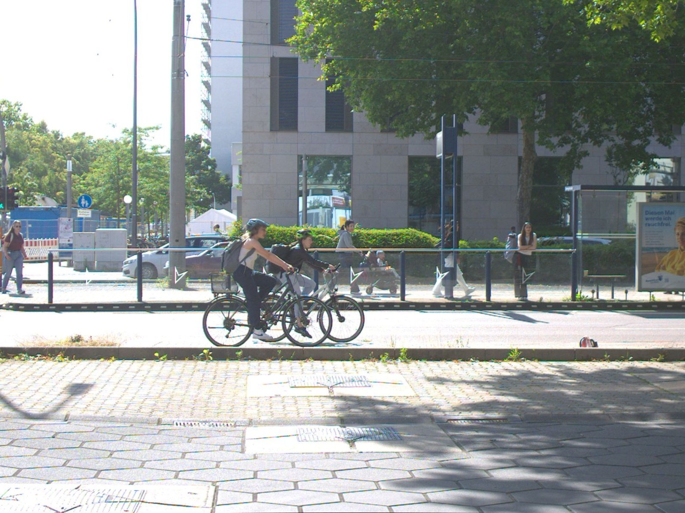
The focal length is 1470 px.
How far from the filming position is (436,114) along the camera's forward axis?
54.0m

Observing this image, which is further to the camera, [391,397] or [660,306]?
[660,306]

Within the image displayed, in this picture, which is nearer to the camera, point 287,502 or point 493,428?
point 287,502

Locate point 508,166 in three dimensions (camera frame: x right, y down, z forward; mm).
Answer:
(7542, -4074, 66628)

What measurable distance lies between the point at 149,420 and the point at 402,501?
403cm

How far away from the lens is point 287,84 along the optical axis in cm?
6658

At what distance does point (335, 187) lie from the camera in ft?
219

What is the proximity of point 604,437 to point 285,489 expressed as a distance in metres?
3.35

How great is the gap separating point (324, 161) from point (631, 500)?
58433 mm

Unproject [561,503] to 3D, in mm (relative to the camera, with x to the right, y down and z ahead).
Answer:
(1266, 1420, 8476)

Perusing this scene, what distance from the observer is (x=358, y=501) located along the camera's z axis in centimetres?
850

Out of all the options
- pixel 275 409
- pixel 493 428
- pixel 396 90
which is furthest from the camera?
pixel 396 90

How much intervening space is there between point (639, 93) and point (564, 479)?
1695 inches

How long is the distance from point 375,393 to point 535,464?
380cm

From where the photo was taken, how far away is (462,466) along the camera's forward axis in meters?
9.81

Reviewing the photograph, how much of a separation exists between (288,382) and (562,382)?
2.74m

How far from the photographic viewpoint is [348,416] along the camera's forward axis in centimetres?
1245

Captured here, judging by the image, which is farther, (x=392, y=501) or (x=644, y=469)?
(x=644, y=469)

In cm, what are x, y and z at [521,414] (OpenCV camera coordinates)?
(153, 134, 1249)

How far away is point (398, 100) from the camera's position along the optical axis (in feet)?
181

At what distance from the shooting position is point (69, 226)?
236ft

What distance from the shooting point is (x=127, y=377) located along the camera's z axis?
14552 mm

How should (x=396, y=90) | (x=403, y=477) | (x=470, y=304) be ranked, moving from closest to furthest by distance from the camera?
(x=403, y=477) → (x=470, y=304) → (x=396, y=90)
